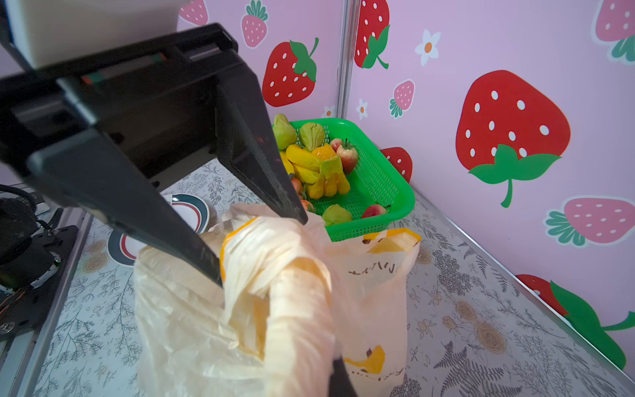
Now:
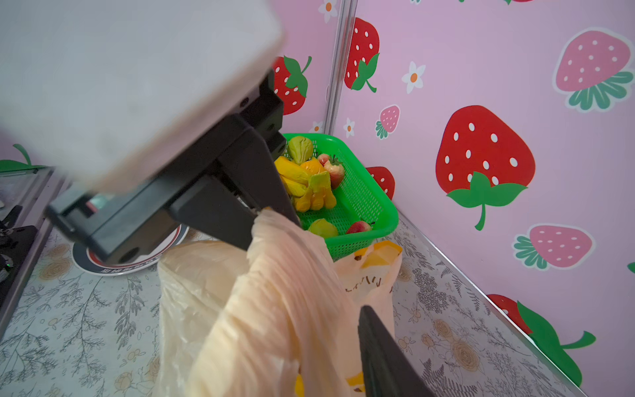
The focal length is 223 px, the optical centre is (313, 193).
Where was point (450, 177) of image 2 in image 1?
[472, 152]
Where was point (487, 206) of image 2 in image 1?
[514, 181]
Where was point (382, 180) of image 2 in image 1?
[399, 161]
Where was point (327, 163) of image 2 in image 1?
[340, 147]
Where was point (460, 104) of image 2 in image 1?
[482, 70]
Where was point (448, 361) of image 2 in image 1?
[472, 343]
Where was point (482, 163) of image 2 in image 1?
[508, 134]
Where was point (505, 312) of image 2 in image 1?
[536, 292]
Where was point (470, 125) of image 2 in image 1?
[493, 93]
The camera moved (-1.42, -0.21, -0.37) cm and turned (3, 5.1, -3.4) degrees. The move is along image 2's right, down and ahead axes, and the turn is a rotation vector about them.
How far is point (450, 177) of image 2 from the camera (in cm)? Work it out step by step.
Same point in image 1: (472, 152)
Lens distortion: small
With the camera's turn undone = (472, 152) rotated by (-3, -5.1, 3.4) degrees = (444, 174)
Disparity in x = 444 - 450 = -6 px, too small to triangulate
Depth: about 48.2 cm
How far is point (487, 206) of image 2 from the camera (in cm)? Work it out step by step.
Same point in image 1: (514, 181)
Lens distortion: small
With the camera's turn undone = (514, 181) rotated by (-3, -5.1, 3.4) degrees = (481, 204)
Disparity in x = 481 - 487 = -6 px, too small to triangulate
Depth: about 42.8 cm
